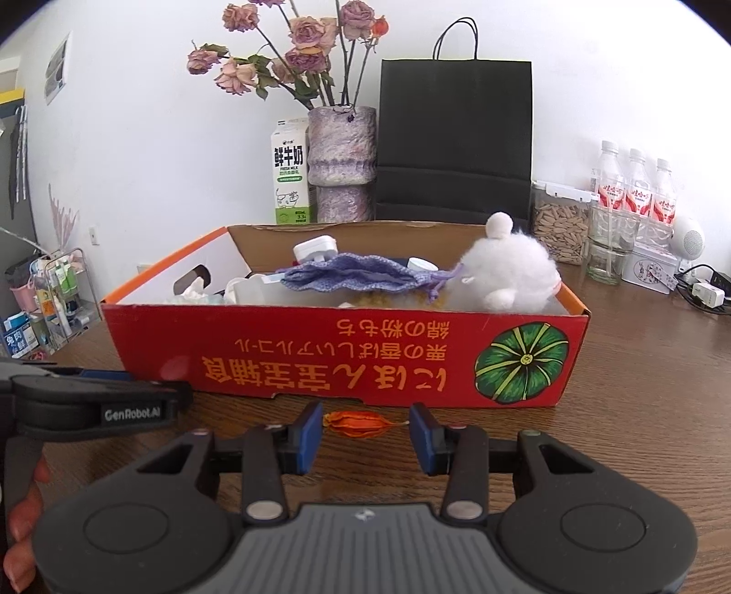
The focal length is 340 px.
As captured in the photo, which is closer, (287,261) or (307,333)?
(307,333)

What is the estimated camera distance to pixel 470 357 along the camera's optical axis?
7.23 inches

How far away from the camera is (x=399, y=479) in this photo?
0.16m

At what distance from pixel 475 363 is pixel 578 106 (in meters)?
0.58

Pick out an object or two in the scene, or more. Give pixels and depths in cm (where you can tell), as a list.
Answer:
- white plush toy [507,270]: 15.5 cm
- orange husk [361,423]

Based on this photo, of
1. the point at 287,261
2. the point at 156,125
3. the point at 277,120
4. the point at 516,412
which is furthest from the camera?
the point at 156,125

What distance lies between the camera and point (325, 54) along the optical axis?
397 millimetres

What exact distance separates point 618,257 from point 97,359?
672 millimetres

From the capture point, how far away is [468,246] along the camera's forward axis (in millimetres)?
375

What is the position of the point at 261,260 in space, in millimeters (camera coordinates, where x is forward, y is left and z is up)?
(406, 132, 87)

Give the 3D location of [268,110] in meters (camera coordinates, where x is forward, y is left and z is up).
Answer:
(0.641, 0.226, 0.505)

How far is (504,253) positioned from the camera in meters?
0.16

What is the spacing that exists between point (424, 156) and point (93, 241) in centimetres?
149.3

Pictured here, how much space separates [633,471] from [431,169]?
497mm

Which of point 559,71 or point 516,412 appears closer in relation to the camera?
point 516,412

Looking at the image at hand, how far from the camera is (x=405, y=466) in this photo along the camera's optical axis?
0.559 feet

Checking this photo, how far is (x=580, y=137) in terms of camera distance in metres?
0.45

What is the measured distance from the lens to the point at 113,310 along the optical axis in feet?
0.62
